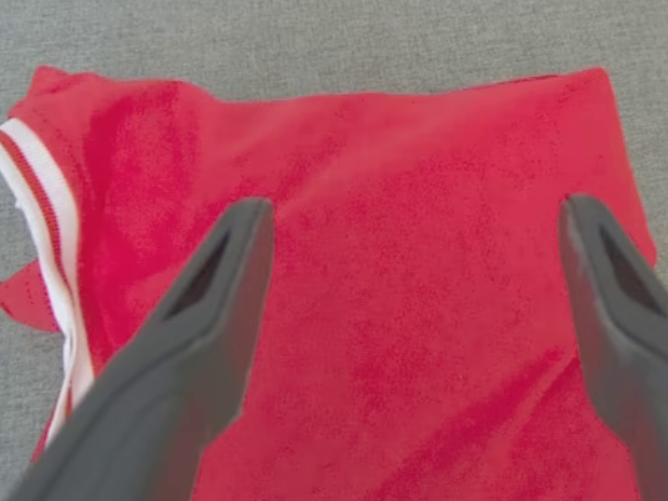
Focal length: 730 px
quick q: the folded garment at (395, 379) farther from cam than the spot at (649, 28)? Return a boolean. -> false
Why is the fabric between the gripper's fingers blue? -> It isn't blue; the fabric between the fingers is red.
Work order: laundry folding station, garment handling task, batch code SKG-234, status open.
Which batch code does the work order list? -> The work order lists batch code SKG-234.
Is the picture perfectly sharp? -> No, the picture looks somewhat soft, and the gripper fingers in particular are blurry.
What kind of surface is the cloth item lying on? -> It is lying on a plain grey surface that looks like woven fabric.
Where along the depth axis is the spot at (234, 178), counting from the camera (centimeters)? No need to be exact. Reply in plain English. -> Along the camera's viewing axis, the spot at (234, 178) is 22 centimeters out.
